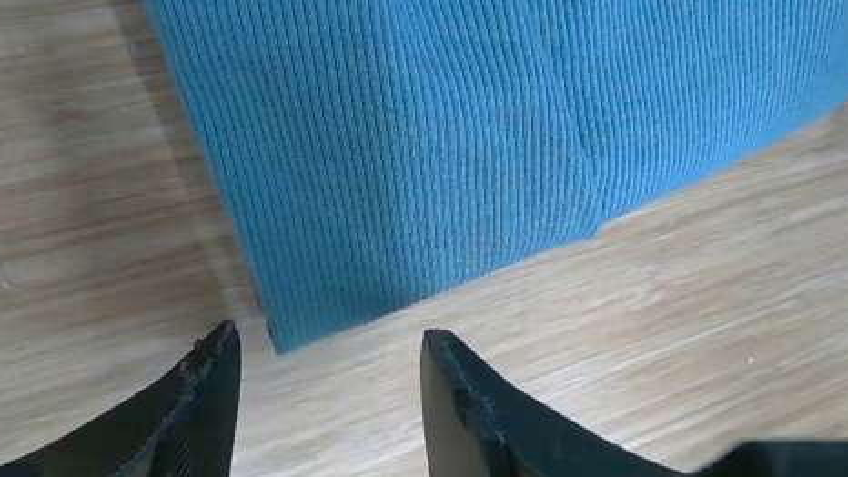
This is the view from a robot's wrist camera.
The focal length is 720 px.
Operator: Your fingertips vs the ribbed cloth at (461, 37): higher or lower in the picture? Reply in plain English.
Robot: In the picture, the fingertips appear lower than the ribbed cloth at (461, 37).
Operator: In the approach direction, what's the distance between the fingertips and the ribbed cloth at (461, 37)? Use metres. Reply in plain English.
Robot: The approach depth from the fingertips to the ribbed cloth at (461, 37) is about 0.024 m.
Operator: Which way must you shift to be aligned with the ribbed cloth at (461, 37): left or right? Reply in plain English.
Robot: To grasp the ribbed cloth at (461, 37), the jaws have to slide right.
